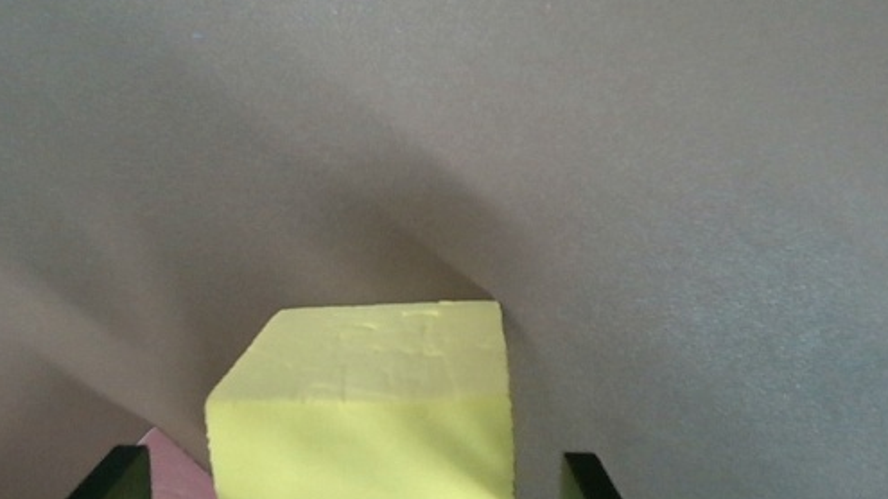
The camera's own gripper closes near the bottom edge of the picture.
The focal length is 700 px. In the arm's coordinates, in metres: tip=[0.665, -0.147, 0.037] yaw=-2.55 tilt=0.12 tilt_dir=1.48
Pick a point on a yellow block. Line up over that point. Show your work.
Yellow block: pixel (368, 469)
Where the gripper would land: (356, 487)
Error right in the picture ~ 0.005 m
Error up in the picture ~ 0.017 m
Picture right, in the arm's axes = (cos(yaw), sin(yaw)) = (cos(-2.55), sin(-2.55)) = (-0.830, -0.558)
Picture up, in the arm's axes = (-sin(yaw), cos(yaw)) = (0.558, -0.830)
Move = error right * picture right + error up * picture up = 0.005 * (-0.830, -0.558) + 0.017 * (0.558, -0.830) = (0.005, -0.017) m
Goal = tip + move = (0.665, -0.147) + (0.005, -0.017) = (0.670, -0.164) m
Length of the move = sqrt(0.005**2 + (-0.017)**2) = 0.018 m
Lined up to begin with (within 0.02 m)? 0.018 < 0.02, so yes
